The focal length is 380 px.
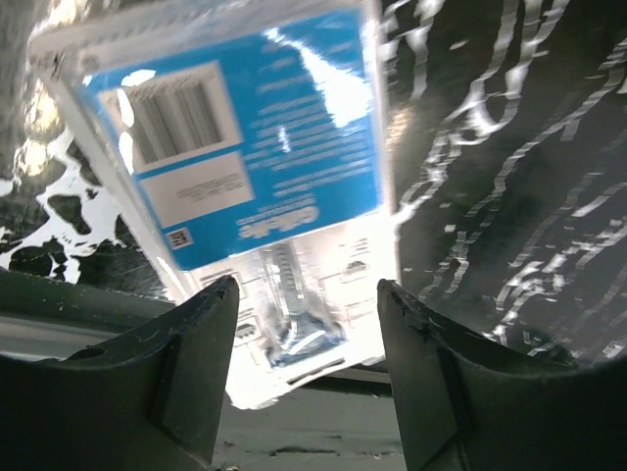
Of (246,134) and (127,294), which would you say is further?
(127,294)

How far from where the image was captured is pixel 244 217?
0.134 m

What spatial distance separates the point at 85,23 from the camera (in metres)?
0.108

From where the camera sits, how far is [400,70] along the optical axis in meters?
0.142

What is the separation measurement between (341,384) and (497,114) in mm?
180

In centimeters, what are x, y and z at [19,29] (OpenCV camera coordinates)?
(-8.2, -5.8, 10.5)

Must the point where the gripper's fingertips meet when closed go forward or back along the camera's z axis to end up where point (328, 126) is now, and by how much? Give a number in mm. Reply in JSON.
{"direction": "back", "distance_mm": 25}

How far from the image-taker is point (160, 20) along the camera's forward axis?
111 mm

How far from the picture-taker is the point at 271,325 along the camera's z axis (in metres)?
0.187

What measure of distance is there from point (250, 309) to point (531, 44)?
0.164 metres

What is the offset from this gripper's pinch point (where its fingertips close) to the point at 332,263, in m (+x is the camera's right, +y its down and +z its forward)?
(0.010, -0.008, 0.033)

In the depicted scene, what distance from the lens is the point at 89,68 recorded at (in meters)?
0.114

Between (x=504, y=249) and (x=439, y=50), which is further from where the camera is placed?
(x=504, y=249)

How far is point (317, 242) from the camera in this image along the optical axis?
0.173 metres

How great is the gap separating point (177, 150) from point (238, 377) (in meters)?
0.132

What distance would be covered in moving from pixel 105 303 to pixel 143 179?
0.248ft

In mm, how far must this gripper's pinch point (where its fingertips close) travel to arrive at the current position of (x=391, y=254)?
58

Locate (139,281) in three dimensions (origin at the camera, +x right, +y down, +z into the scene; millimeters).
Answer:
(-74, 18, 160)

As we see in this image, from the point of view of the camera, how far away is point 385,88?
14.4 centimetres

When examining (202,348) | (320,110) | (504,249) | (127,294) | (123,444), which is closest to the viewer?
(123,444)

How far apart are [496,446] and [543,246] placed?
195 mm

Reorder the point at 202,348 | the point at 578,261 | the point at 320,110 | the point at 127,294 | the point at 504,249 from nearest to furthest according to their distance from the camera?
1. the point at 202,348
2. the point at 320,110
3. the point at 127,294
4. the point at 504,249
5. the point at 578,261

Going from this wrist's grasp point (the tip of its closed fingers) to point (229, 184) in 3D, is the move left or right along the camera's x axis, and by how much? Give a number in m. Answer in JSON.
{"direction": "left", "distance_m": 0.026}

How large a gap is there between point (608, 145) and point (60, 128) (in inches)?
9.59

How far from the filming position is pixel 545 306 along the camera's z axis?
0.259m

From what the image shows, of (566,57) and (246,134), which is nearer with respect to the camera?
(246,134)

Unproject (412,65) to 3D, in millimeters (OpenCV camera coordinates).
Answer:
(37, -65, 142)
